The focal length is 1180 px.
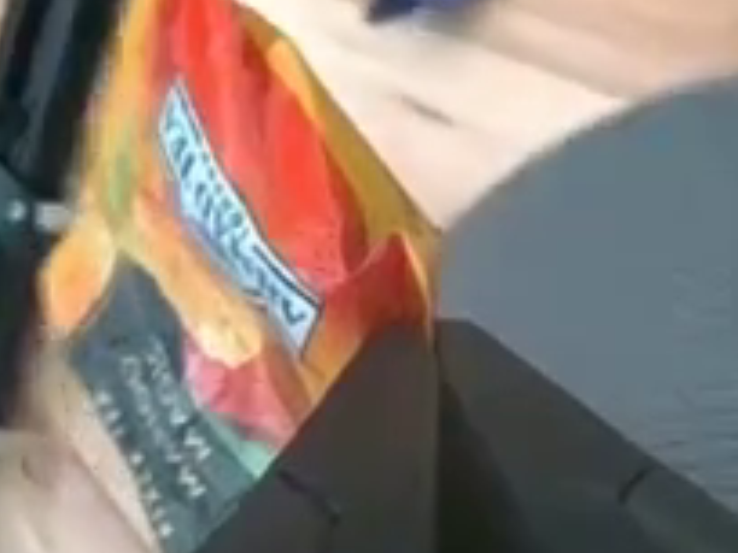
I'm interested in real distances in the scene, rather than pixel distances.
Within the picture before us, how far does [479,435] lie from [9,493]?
0.473m

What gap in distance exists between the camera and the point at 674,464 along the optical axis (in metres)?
0.261

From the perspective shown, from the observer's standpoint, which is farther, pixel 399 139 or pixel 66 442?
pixel 66 442

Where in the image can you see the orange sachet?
(222, 254)

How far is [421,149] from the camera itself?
33.6 cm

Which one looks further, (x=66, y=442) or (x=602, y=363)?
(x=66, y=442)

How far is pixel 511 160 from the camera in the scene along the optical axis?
0.309 m

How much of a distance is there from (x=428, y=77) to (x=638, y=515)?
275 millimetres

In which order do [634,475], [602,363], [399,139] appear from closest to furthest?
1. [634,475]
2. [602,363]
3. [399,139]

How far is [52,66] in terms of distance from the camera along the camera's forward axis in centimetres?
49.3

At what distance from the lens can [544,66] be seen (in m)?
0.304

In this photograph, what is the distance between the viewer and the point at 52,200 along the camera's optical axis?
19.74 inches

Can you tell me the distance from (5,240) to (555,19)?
28.7 cm

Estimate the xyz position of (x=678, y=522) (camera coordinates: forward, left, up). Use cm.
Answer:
(7.0, -1.8, -1.4)

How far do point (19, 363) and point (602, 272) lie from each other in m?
0.321

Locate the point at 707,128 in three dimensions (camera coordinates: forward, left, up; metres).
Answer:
(0.261, -0.075, 0.033)

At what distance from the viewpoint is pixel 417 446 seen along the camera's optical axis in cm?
7.9

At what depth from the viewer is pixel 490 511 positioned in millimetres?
79
